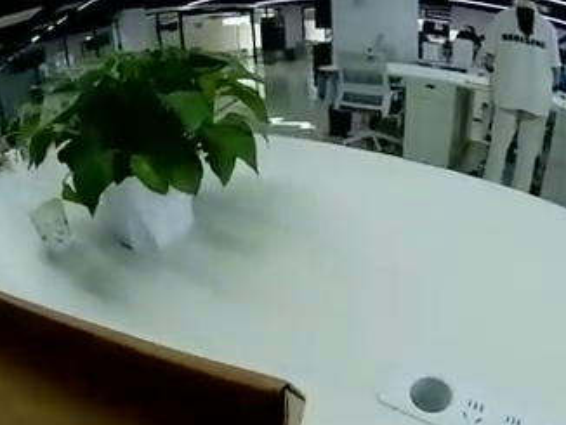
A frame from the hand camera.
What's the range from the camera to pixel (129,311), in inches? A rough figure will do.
Around 16 in.
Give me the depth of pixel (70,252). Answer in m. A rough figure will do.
About 0.56 m from the camera.
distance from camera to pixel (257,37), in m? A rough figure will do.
Pixel (257,37) sits about 5.83 m away.
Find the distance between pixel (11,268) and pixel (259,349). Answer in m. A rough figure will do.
Just about 0.51 m.
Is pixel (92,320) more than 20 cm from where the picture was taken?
yes
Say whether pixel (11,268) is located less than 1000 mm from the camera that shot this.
yes
